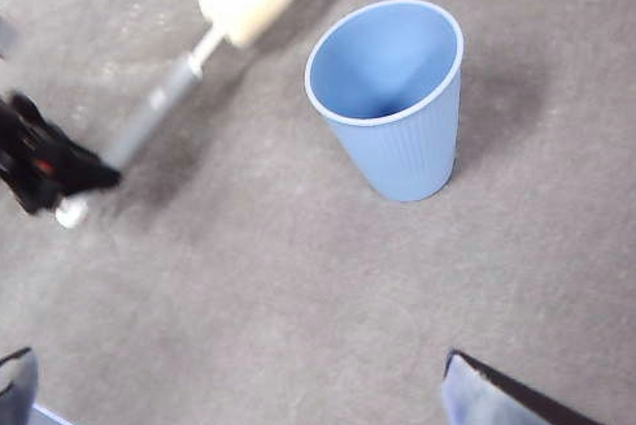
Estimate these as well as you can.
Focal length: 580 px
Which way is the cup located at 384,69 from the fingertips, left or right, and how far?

Right by 0.086 m.

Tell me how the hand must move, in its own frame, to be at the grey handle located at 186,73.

Left by 0.046 m, up by 0.035 m and forward by 0.377 m.

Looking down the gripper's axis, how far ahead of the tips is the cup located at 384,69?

~0.256 m.

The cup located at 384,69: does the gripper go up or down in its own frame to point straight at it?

Up.

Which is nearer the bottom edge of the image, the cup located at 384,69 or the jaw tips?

The jaw tips.

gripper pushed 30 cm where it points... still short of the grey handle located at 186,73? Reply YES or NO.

YES.

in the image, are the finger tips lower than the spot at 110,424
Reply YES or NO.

NO.

